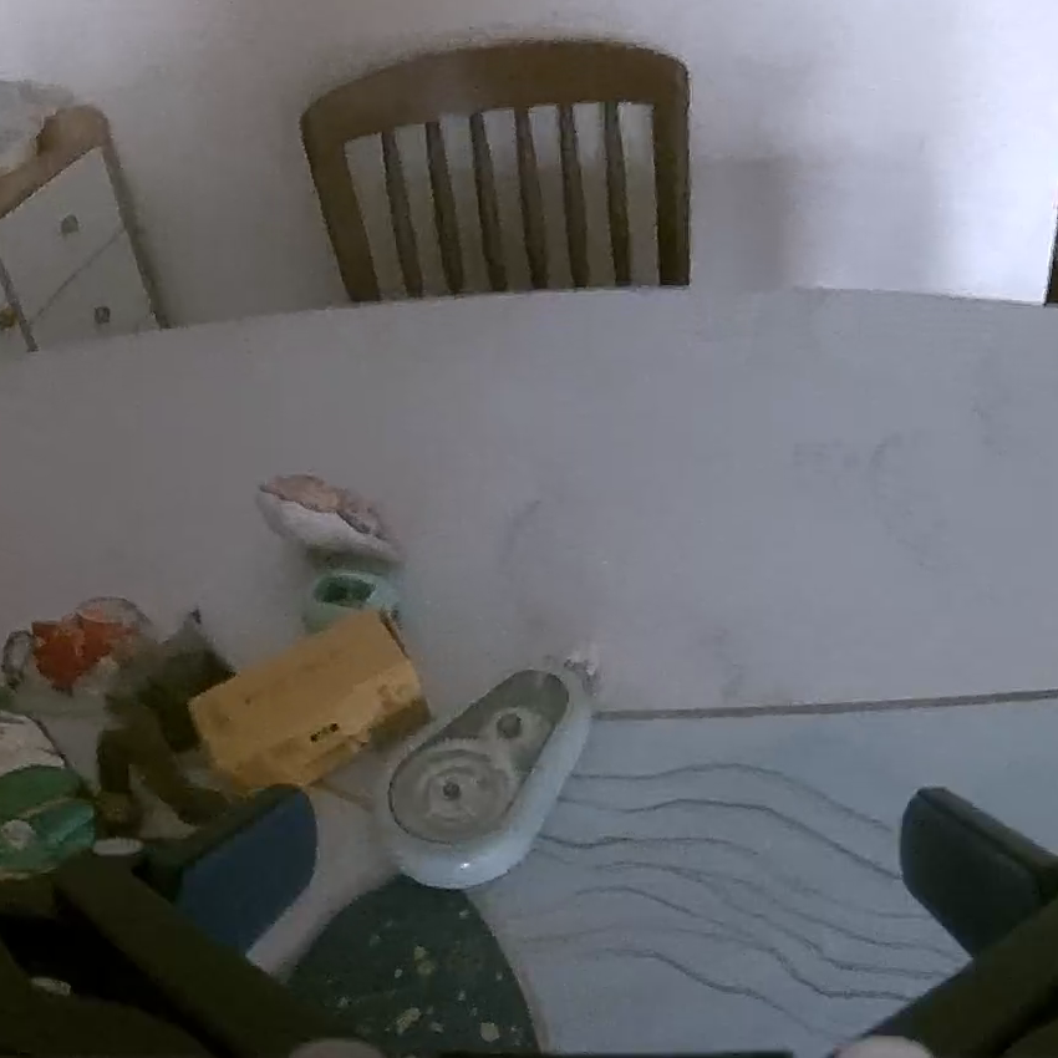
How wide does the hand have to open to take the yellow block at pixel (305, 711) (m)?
about 0.039 metres
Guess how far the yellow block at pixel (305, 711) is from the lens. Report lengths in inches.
about 10.2 inches
